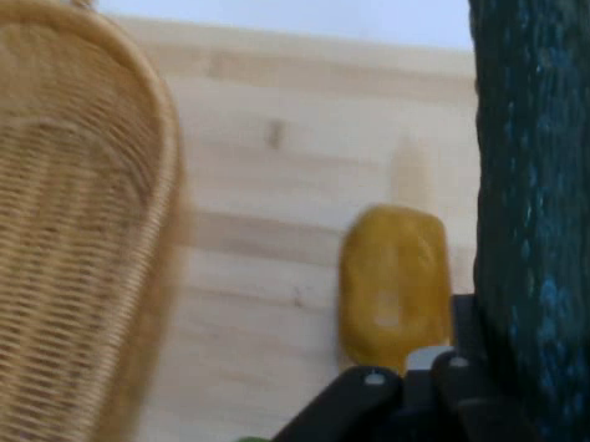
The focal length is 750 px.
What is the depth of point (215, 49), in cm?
50.6
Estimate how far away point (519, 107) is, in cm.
15.7
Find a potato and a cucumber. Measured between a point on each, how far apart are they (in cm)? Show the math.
Potato: pixel (395, 285), depth ~ 36.3 cm
Cucumber: pixel (538, 169), depth ~ 15.4 cm
Offset in the image plane ~ 5.5 cm
Depth offset = 36.3 - 15.4 = 20.9 cm
Total distance = sqrt(offset in the image plane**2 + depth offset**2) = sqrt(5.5**2 + 20.9**2) = 21.6 cm
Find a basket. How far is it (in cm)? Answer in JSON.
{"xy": [75, 232], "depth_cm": 44.5}
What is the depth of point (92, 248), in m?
0.439
